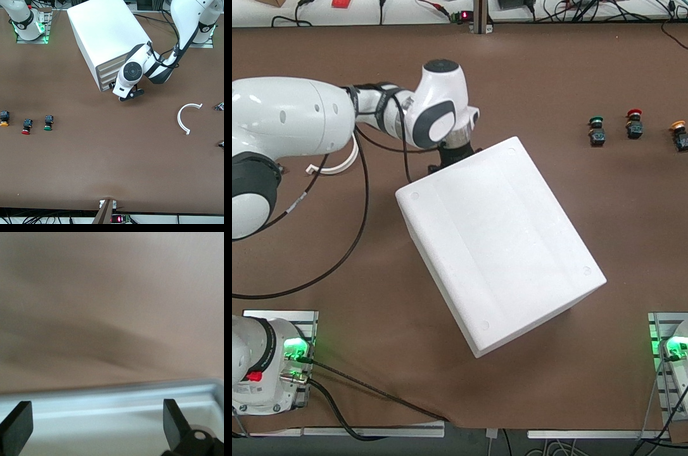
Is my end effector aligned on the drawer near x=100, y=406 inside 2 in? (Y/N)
Y
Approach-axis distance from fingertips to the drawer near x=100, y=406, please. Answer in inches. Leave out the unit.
2.2
